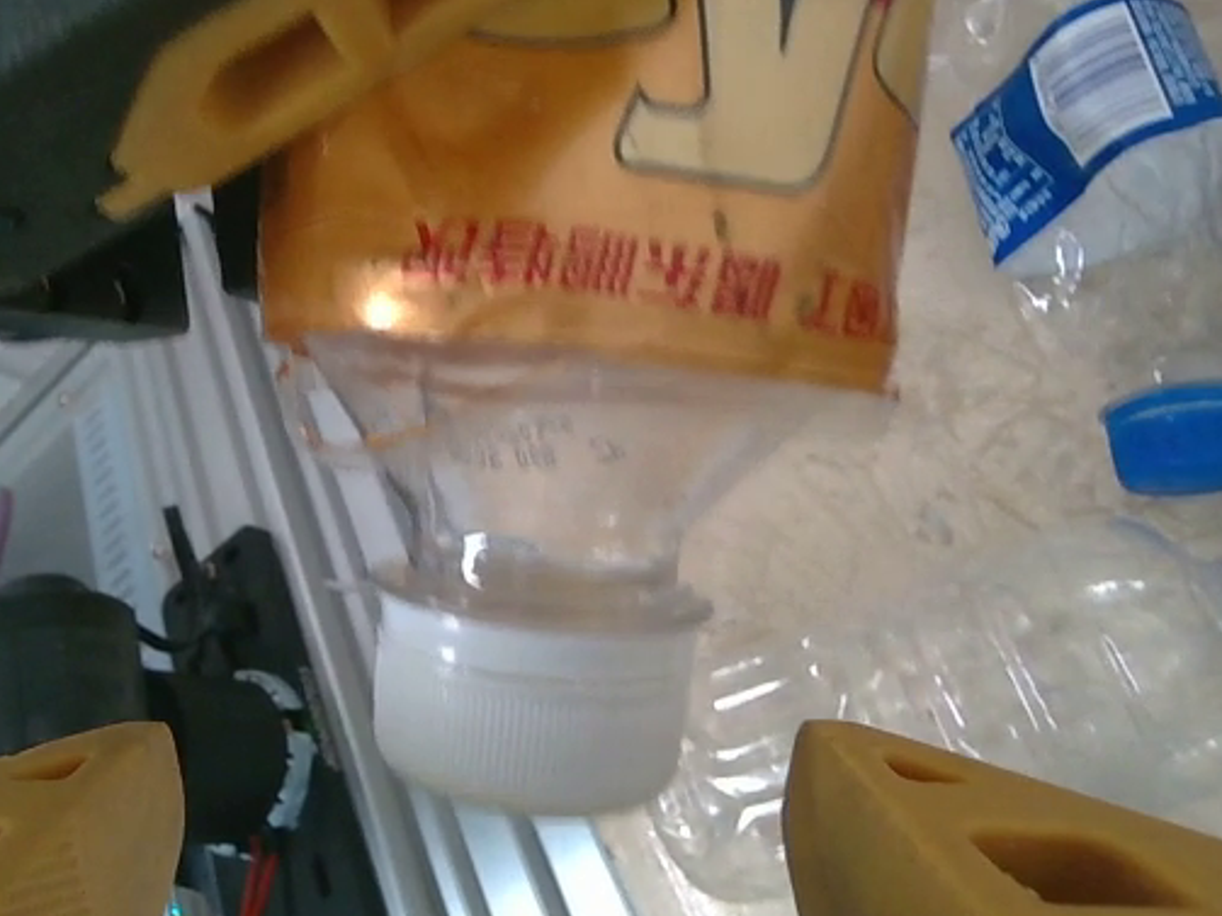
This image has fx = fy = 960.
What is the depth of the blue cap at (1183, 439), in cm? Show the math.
Physical size ≈ 2.4 cm
Edge pixels: (1180, 387), (1187, 494)
Apparent size = √((1187 - 1180)² + (494 - 387)²) = 107 px
Distance = focal length × physical size / apparent size = 960 × 2.4 / 107 = 21.5 cm
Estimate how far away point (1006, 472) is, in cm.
26.4
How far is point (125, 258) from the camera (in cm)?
10.4
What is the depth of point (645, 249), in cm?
6.5
